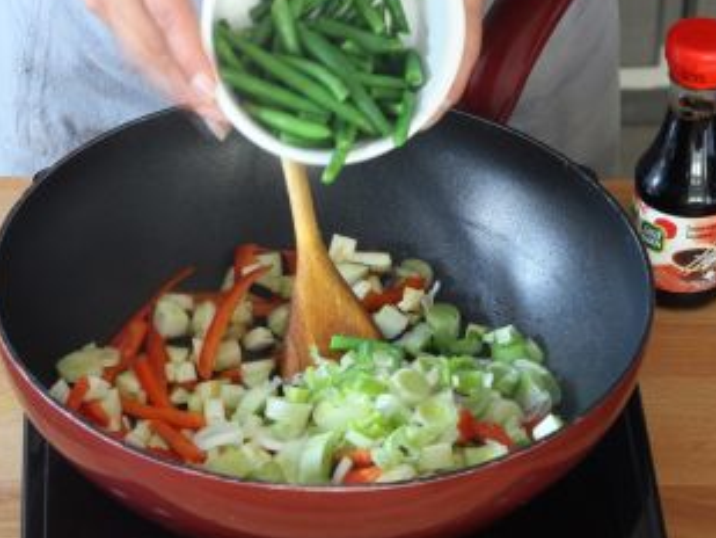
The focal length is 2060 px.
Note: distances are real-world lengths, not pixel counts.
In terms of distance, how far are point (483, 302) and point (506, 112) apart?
141 millimetres

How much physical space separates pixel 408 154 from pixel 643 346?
1.04 ft

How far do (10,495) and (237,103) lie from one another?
0.33 metres

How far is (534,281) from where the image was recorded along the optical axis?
1490 millimetres

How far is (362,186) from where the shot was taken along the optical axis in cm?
156

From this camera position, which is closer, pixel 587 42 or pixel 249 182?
pixel 249 182

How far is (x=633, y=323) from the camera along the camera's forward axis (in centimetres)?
137

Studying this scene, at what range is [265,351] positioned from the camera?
1.48 metres

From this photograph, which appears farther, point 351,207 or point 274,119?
point 351,207

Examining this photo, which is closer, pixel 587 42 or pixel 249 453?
pixel 249 453

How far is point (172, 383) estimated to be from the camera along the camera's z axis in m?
1.42

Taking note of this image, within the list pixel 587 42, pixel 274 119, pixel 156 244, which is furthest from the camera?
pixel 587 42

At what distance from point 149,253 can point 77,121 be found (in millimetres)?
353

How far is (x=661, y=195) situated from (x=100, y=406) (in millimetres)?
452

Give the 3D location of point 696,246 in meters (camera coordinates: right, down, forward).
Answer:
(0.25, -0.02, 1.54)

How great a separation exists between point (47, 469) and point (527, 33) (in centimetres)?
46

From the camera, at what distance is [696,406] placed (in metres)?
1.50

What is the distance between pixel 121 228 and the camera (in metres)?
1.49

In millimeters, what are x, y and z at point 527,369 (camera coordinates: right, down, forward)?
(116, 69, 1422)

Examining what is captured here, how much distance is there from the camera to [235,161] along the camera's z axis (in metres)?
1.54

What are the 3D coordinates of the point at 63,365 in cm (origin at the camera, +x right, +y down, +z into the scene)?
(-20, 7, 143)

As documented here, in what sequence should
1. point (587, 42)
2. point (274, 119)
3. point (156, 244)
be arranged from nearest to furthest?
point (274, 119)
point (156, 244)
point (587, 42)

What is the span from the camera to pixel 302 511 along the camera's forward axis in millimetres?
1195
